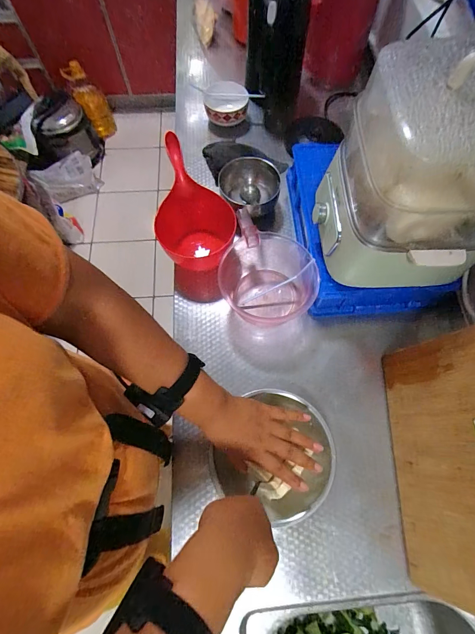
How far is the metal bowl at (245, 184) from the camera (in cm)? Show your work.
Edges: (253, 156), (253, 219)
Real size ≈ 13.5 cm
Size in the image = 219 - 156 = 63 px
Focal length ≈ 330 px
Depth = focal length * real size / size in the image = 330 * 13.5 / 63 = 70.7 cm
